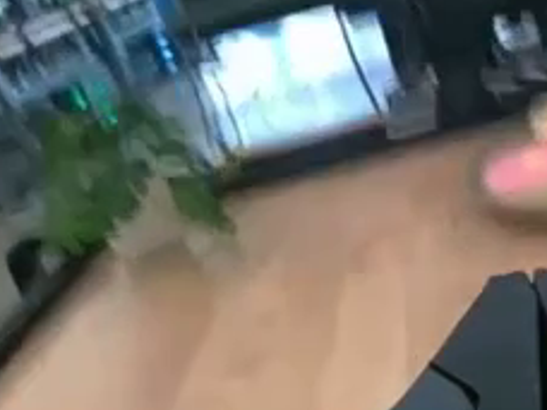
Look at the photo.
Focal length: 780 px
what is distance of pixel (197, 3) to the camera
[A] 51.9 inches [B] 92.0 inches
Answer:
[A] 51.9 inches
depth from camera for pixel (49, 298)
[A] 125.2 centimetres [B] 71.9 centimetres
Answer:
[B] 71.9 centimetres
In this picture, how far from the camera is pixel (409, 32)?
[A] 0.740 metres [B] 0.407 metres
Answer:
[A] 0.740 metres
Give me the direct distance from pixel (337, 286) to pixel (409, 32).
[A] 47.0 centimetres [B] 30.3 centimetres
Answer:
[B] 30.3 centimetres
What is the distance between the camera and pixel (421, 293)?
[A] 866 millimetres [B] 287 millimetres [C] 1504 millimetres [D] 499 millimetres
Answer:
[D] 499 millimetres
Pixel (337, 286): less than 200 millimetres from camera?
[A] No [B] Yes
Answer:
[A] No
